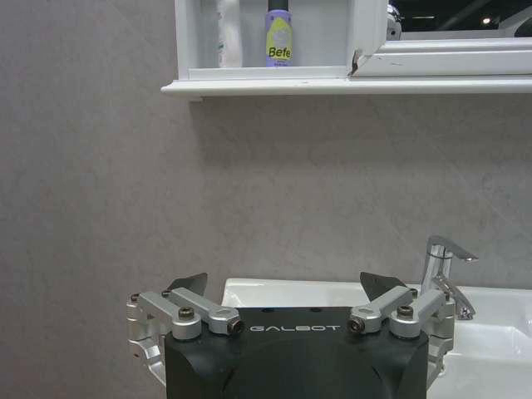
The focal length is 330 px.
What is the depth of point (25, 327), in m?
0.790
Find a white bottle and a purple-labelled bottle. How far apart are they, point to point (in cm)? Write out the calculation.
White bottle: at (229, 36), depth: about 52.8 cm
Purple-labelled bottle: at (279, 53), depth: about 52.4 cm
Gap in the image plane: about 8.6 cm
Depth gap = 52.8 - 52.4 = 0.4 cm
Distance = sqrt(gap in the image plane^2 + depth gap^2) = sqrt(8.6^2 + 0.4^2) = 8.6 cm
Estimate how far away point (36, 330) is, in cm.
79.0
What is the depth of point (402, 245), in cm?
65.2
